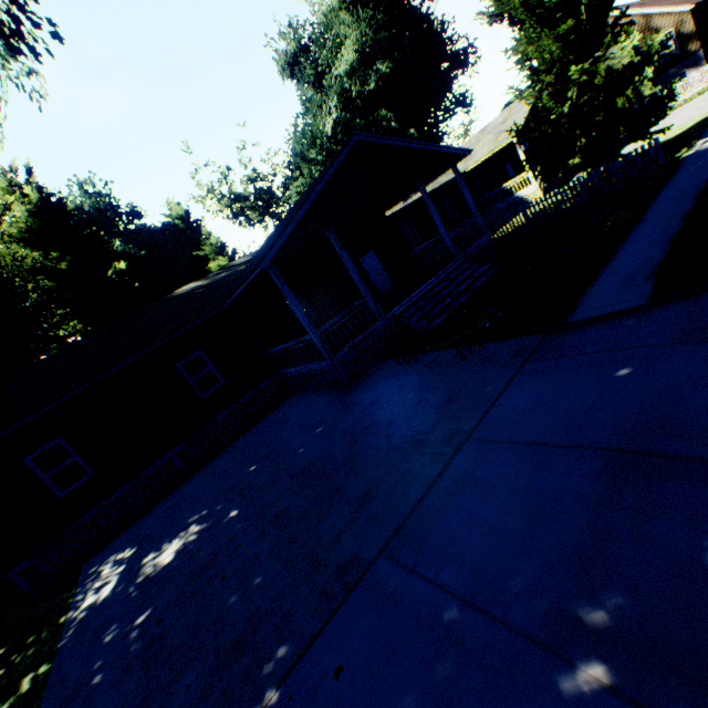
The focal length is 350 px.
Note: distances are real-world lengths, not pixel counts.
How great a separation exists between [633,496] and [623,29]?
18277mm

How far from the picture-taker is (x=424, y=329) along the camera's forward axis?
11750mm

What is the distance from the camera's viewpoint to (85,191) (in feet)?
188

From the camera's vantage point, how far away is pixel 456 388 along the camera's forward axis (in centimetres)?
718

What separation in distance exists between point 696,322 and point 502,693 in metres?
5.18

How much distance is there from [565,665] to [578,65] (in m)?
20.4

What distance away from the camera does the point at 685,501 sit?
301cm

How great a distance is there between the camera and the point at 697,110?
2045 centimetres

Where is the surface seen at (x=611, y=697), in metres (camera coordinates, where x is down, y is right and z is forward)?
(2.19, 1.64, 2.25)

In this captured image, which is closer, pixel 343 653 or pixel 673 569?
pixel 673 569

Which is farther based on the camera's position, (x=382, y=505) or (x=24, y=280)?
(x=24, y=280)

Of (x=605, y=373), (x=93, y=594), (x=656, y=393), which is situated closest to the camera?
(x=656, y=393)

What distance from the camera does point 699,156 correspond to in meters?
11.6

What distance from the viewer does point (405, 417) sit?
732 centimetres

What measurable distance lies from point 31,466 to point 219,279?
10.0 metres

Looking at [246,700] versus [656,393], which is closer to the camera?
[246,700]

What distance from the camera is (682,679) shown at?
7.09ft

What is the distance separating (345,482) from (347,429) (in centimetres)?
209

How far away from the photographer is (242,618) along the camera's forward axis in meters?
4.83

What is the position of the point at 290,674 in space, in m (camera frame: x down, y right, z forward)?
(3.36, -0.67, 3.71)

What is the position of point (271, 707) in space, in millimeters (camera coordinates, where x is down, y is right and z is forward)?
(3502, -817, 3508)

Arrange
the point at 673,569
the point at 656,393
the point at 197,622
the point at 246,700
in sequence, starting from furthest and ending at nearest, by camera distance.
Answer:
the point at 197,622 → the point at 656,393 → the point at 246,700 → the point at 673,569

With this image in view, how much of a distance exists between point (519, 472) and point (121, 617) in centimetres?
767
